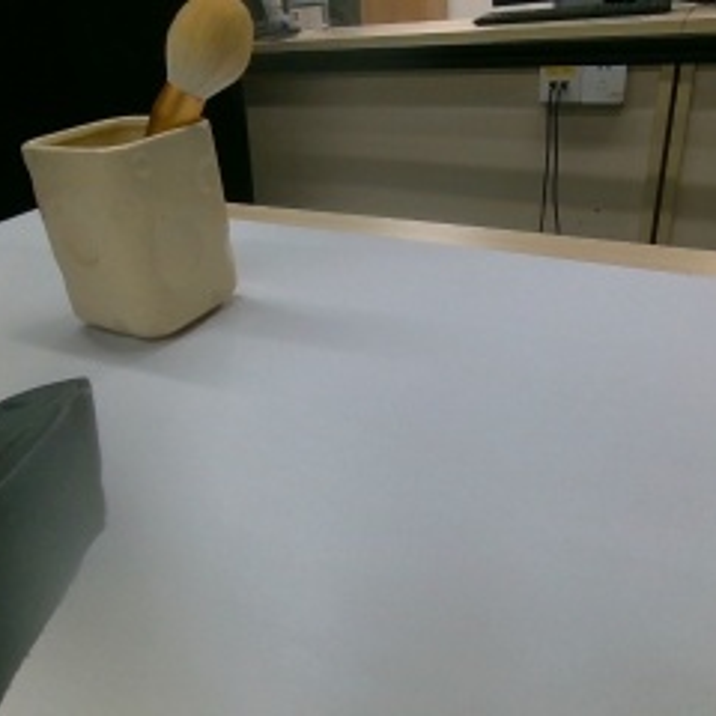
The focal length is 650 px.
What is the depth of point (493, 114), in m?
1.445
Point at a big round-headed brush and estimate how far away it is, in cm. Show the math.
Location: (204, 52)
Endpoints: (168, 61), (238, 77)
Size in the image = √((238 - 168)² + (77 - 61)²) = 72 px
True size ≈ 3.6 cm
Distance = focal length × true size / size in the image = 650 × 3.6 / 72 = 32.5 cm
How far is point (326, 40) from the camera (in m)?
1.284
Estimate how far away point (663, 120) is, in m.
1.306
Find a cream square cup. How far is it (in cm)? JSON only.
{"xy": [129, 186], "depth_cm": 32.1}
